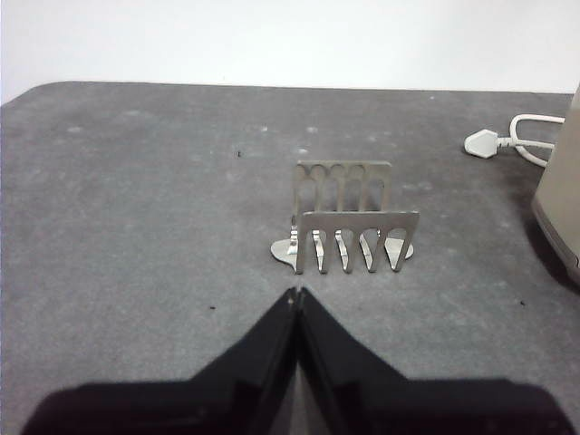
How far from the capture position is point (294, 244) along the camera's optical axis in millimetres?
337

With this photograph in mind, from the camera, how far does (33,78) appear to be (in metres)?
0.696

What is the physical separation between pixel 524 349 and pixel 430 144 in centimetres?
32.5

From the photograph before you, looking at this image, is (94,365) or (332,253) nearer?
(94,365)

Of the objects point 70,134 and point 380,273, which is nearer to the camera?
point 380,273

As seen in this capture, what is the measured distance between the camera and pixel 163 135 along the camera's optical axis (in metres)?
0.519

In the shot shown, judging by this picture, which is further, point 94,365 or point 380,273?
point 380,273

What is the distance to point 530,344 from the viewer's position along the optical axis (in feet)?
0.865

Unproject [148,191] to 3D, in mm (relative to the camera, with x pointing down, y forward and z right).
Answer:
(-26, 401, -144)

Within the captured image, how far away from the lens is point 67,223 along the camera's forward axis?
351 mm

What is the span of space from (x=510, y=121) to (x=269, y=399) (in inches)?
25.42

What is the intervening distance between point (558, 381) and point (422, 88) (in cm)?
60.5

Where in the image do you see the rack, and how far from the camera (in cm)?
(353, 218), 27.8 cm

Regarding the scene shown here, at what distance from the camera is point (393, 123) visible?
58.8 centimetres

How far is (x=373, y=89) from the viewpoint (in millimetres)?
722

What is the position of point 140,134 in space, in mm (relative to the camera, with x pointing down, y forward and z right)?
(-104, 516, -195)

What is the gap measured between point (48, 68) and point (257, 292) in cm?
63.3

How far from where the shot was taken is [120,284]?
0.961ft
